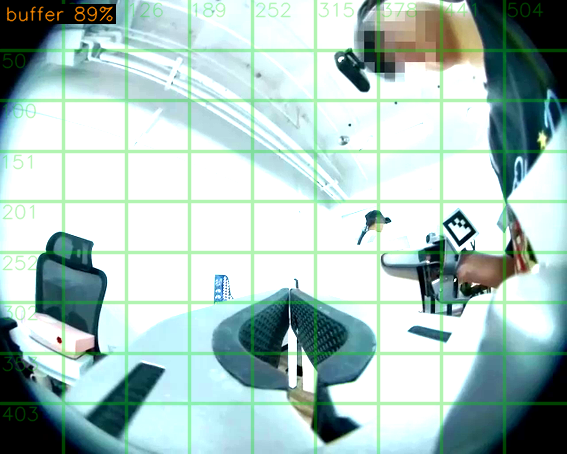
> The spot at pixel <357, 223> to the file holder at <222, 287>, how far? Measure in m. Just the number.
3.01
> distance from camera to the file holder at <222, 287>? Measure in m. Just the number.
0.98
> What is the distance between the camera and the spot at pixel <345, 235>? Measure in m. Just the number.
3.02
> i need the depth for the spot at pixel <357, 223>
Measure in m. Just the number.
2.91
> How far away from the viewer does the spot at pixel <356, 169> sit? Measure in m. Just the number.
3.07
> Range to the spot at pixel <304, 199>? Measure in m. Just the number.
2.60
